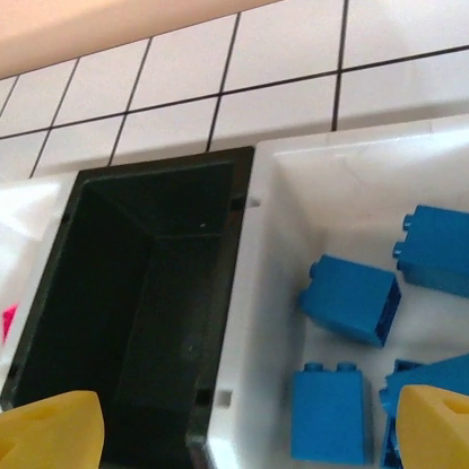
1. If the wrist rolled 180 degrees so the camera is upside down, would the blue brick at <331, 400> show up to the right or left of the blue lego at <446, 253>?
right
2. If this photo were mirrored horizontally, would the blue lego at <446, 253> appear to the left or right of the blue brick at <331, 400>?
left
